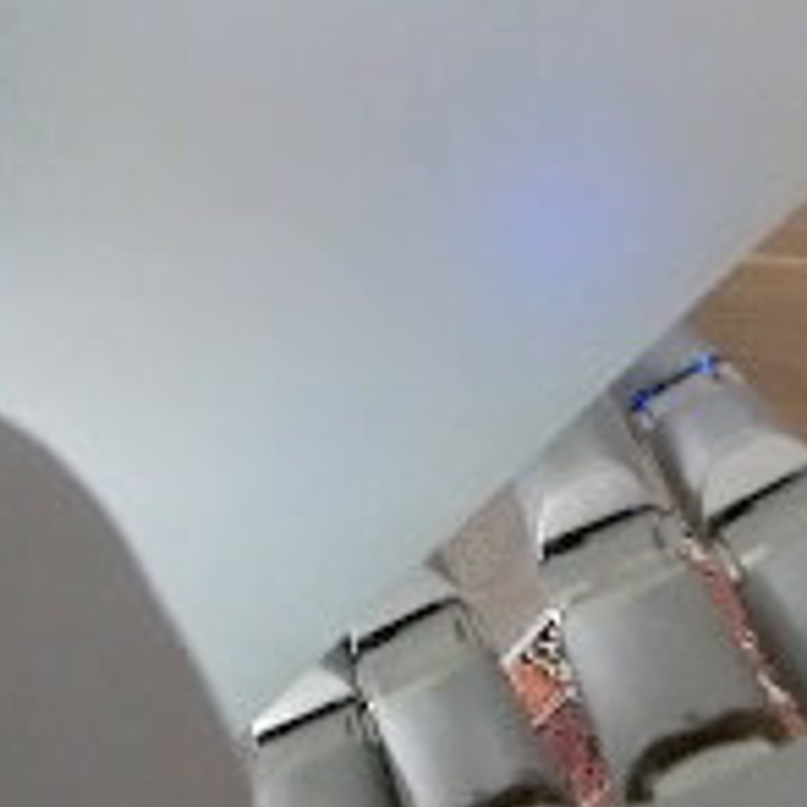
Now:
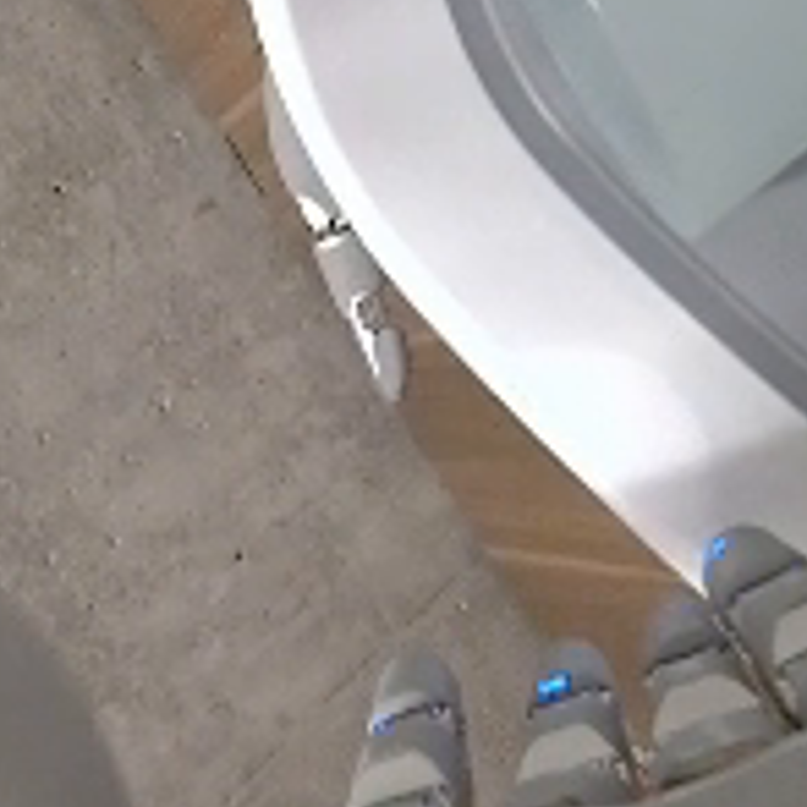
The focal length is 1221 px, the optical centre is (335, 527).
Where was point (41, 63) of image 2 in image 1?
out of view
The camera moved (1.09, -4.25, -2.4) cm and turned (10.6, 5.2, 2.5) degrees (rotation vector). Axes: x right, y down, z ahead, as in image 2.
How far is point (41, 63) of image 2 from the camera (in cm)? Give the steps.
Match in image 1: out of view, so can't triangulate
Depth by eye ≈ 80.1 cm
